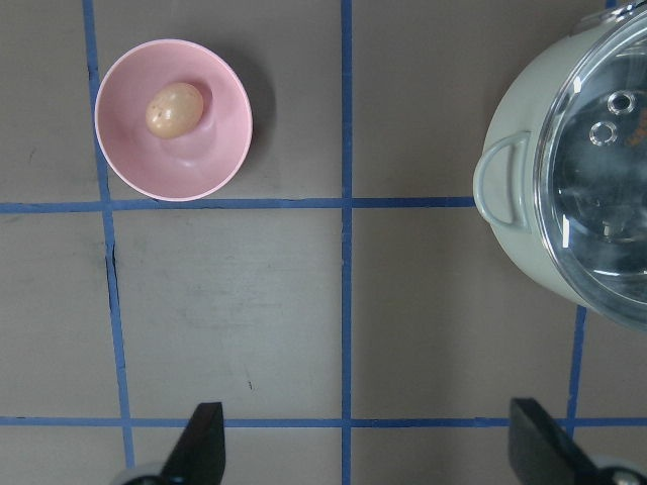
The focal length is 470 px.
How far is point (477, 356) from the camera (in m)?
0.485
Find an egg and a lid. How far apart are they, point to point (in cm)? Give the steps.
Egg: pixel (174, 111), depth ≈ 42.6 cm
Lid: pixel (591, 151), depth ≈ 40.9 cm
Offset across the image ≈ 37.4 cm
Depth offset = 42.6 - 40.9 = 1.7 cm
Straight-line distance = sqrt(offset across the image^2 + depth offset^2) = sqrt(37.4^2 + 1.7^2) = 37.4 cm
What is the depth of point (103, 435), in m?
0.512
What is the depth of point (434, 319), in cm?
48.0
